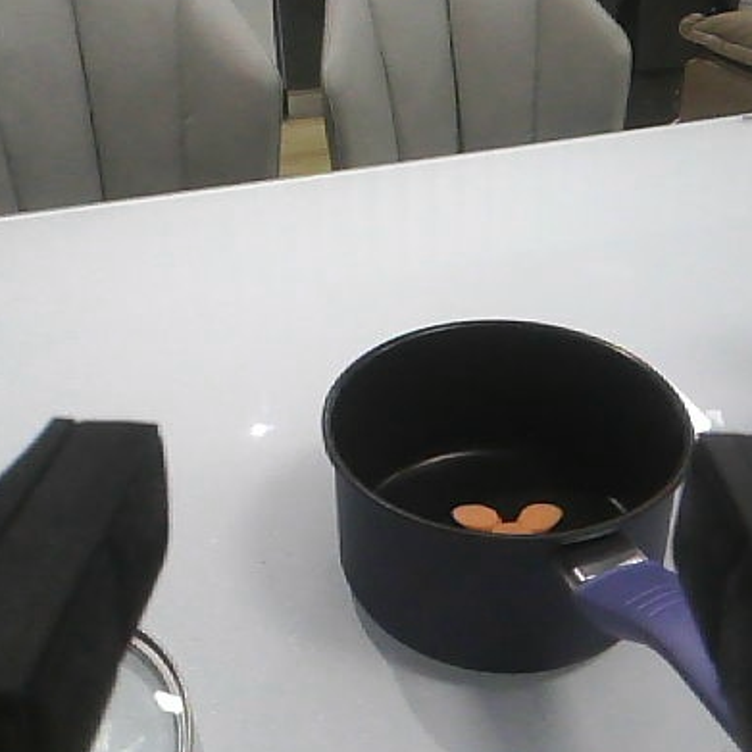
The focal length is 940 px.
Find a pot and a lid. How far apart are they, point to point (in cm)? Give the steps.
Pot: pixel (506, 418), depth: about 52.4 cm
Lid: pixel (143, 737), depth: about 38.3 cm
Offset across the image: about 19.2 cm
Depth offset = 52.4 - 38.3 = 14.1 cm
Total distance = sqrt(offset across the image^2 + depth offset^2) = sqrt(19.2^2 + 14.1^2) = 23.8 cm
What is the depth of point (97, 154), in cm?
135.1
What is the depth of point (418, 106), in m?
1.433
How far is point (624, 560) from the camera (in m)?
0.362
